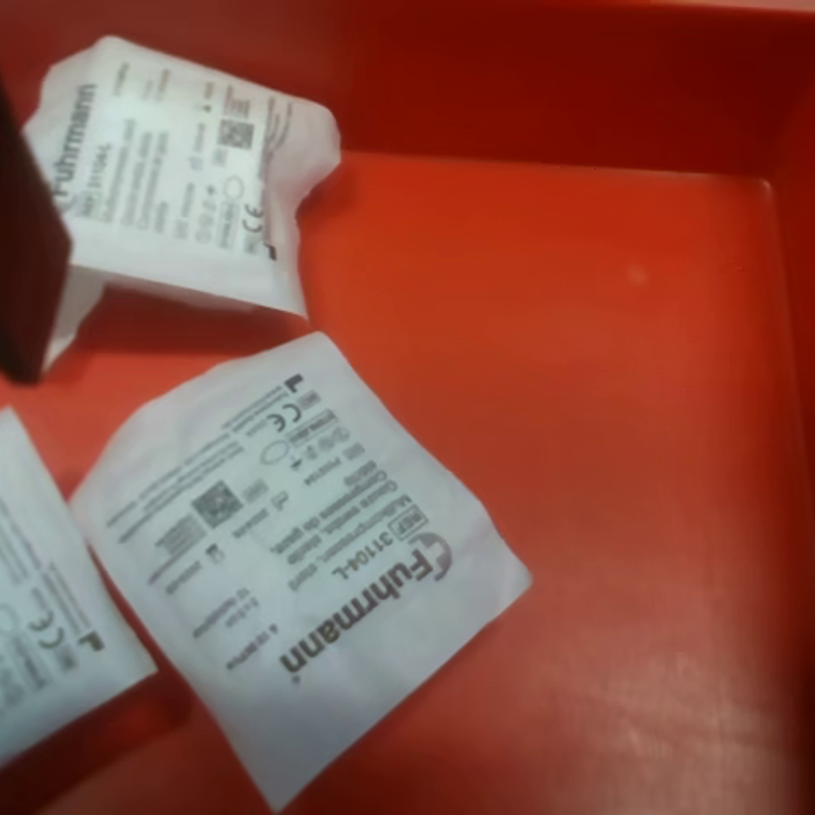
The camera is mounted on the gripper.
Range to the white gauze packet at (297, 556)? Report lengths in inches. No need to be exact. About 9 inches
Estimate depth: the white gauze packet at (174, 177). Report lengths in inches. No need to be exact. About 10 inches
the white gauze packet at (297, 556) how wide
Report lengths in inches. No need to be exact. About 3 inches
